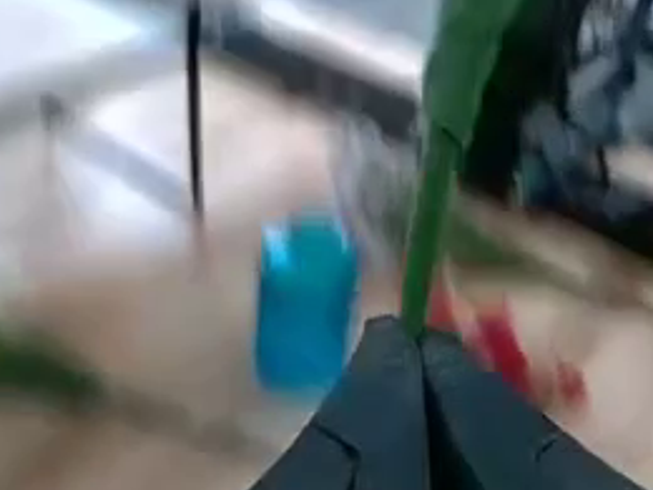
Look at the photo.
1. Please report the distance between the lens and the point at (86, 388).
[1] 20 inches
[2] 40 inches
1
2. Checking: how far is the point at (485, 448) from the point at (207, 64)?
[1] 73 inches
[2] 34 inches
2
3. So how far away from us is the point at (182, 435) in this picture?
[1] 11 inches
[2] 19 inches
2
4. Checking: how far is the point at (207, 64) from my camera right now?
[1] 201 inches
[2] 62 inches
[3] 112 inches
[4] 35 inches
4
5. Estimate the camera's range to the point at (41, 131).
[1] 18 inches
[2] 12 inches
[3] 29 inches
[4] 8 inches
3
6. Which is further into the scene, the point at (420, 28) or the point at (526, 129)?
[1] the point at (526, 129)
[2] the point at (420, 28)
2
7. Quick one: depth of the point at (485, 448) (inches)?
3 inches.
